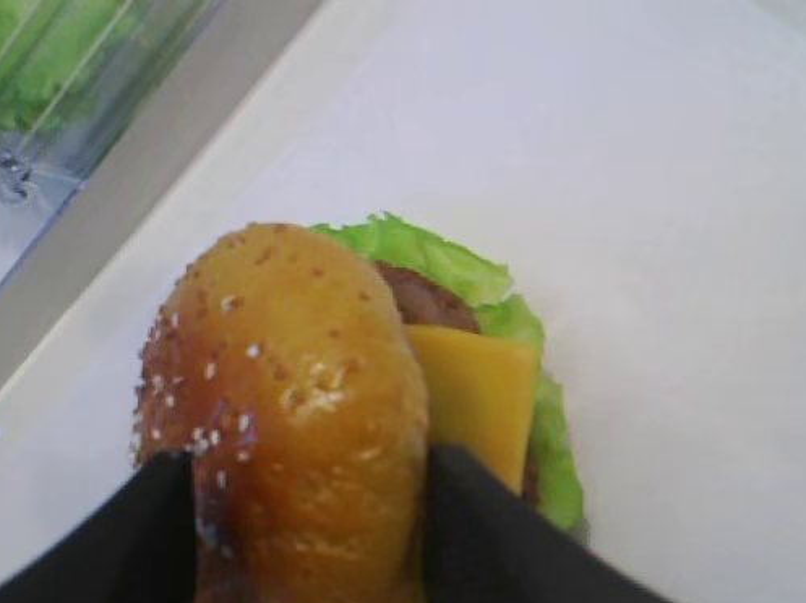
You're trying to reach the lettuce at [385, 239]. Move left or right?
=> right
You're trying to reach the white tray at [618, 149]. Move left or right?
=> right
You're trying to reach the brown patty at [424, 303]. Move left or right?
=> right
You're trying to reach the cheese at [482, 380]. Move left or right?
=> right
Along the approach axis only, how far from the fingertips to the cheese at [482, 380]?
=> 38 mm
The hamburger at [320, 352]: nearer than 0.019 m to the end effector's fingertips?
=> no
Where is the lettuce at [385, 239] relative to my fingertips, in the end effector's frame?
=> right by 22 mm, up by 24 mm, forward by 95 mm
